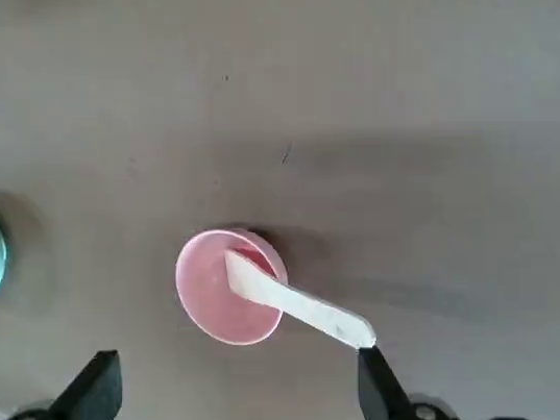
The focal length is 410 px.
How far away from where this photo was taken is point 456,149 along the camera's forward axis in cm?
34.2

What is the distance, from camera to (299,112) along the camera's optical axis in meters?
0.385

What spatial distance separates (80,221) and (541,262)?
521mm

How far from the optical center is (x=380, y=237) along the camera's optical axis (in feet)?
1.259

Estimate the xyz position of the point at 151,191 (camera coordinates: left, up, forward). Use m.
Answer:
(0.152, 0.022, 0.474)

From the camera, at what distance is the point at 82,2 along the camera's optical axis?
17.67 inches

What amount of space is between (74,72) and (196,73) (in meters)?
0.175

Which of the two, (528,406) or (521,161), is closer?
(521,161)

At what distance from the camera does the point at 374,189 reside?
1.230 ft

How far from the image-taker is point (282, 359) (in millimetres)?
459

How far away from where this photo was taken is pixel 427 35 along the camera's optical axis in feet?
1.082

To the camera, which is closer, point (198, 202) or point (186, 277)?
point (186, 277)

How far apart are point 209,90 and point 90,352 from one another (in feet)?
1.422

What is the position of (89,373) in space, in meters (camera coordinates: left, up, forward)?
(0.057, -0.049, 0.117)

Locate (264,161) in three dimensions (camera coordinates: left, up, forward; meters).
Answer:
(0.016, 0.050, 0.410)

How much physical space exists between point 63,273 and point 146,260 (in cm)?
16.3

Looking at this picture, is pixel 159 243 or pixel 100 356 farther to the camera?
pixel 159 243

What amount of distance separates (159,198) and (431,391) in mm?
357

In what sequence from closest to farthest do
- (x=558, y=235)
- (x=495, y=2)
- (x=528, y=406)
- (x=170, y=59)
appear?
(x=495, y=2), (x=558, y=235), (x=528, y=406), (x=170, y=59)

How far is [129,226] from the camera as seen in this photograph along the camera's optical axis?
500 millimetres

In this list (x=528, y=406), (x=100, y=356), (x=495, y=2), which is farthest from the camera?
(x=528, y=406)

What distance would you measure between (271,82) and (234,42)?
0.184ft

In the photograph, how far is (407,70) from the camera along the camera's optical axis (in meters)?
0.342
